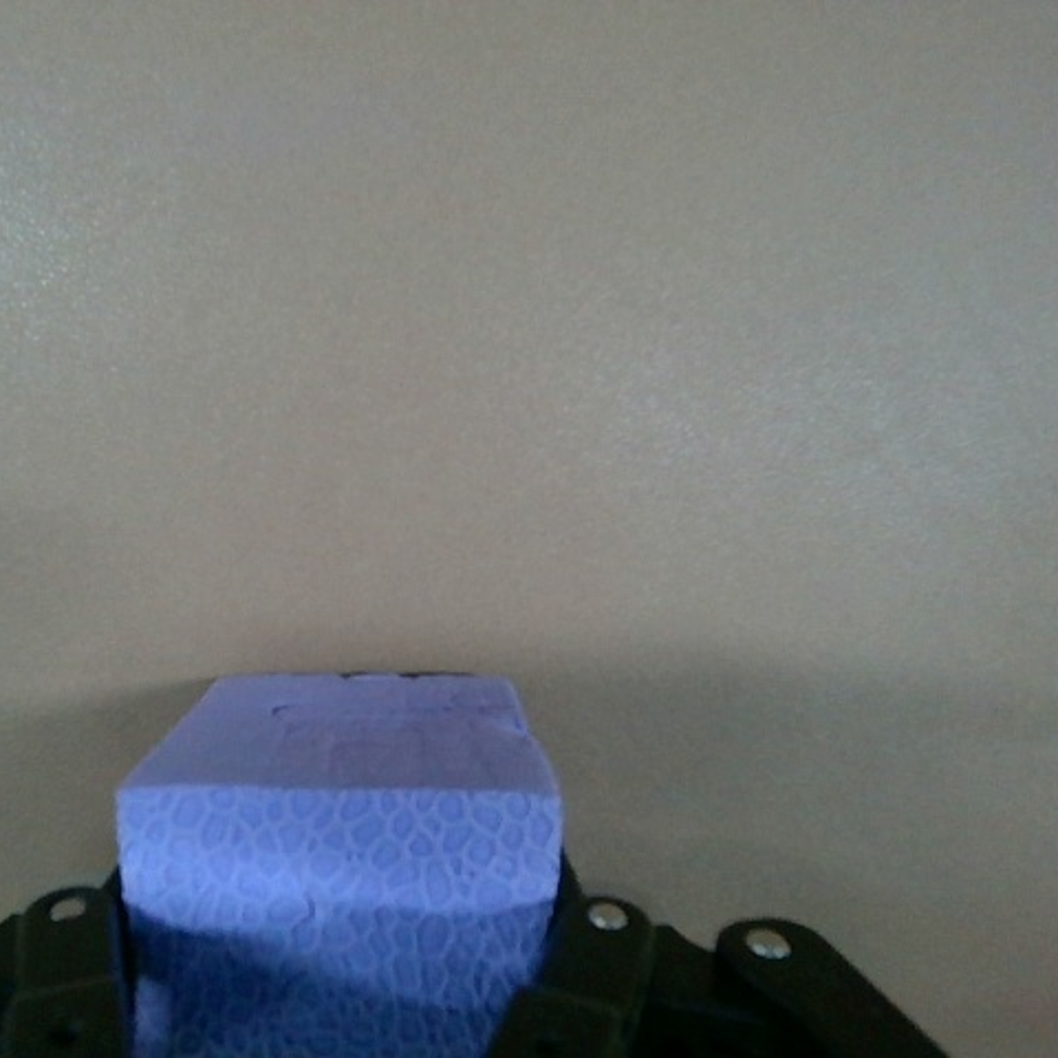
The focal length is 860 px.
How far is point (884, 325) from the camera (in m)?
0.182
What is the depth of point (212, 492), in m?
0.168
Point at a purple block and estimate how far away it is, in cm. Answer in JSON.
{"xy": [342, 838], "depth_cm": 11.3}
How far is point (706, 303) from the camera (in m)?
0.177
